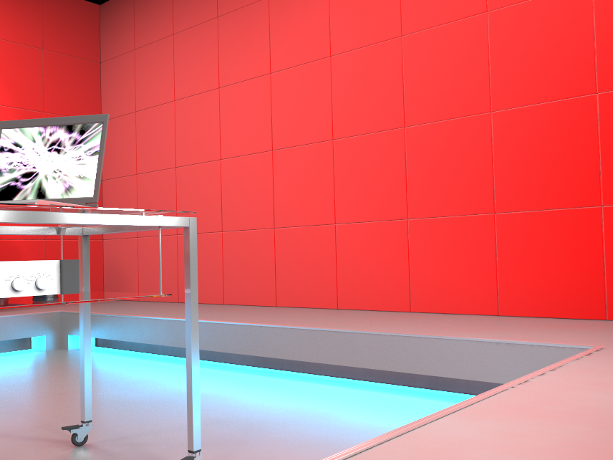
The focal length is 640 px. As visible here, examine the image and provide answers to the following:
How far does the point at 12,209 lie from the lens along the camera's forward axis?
55.6 inches

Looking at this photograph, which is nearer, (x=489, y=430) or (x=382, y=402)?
(x=489, y=430)

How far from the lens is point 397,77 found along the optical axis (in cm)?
347

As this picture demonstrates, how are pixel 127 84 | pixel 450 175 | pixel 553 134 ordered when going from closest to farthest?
1. pixel 553 134
2. pixel 450 175
3. pixel 127 84

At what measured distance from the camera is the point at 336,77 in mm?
3747

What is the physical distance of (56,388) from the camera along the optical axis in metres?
2.90

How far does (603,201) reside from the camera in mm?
2746

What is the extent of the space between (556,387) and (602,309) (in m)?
1.49

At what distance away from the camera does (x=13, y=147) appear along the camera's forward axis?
5.94ft

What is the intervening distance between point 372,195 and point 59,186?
210 centimetres

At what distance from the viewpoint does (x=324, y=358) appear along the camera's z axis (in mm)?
2744

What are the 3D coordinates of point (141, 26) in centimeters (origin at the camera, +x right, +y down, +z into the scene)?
(-130, -160, 506)

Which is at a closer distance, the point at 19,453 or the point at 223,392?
the point at 19,453

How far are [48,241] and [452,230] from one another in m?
3.30

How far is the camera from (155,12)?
4947 mm

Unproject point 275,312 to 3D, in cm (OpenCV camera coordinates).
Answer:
(-18, 47, 363)

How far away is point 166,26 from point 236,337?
278 centimetres

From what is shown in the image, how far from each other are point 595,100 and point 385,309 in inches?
59.1

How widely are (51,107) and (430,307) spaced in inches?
138

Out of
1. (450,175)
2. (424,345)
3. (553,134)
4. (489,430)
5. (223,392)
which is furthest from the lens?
(450,175)

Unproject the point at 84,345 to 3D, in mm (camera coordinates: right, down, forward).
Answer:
(-687, 356, 1986)

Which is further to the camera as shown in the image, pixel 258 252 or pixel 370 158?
pixel 258 252

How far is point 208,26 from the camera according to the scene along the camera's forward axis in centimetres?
452
